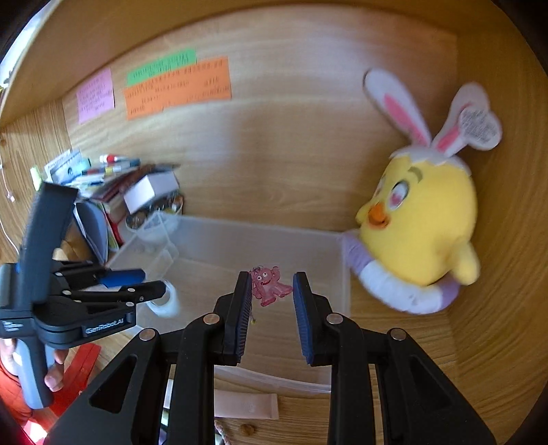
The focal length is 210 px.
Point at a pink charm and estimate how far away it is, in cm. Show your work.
Location: (265, 288)
Edge pixels: (257, 266), (276, 297)
Size in pixels = sqrt((276 - 257)**2 + (297 - 266)**2) = 36 px
Real size ~ 2.3 cm
Depth = focal length * real size / size in pixels = 210 * 2.3 / 36 = 13.4 cm
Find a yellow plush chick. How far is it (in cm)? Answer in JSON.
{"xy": [417, 223], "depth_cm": 15.2}
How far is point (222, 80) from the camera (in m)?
0.232
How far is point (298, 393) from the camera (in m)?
0.153
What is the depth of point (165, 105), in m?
0.262
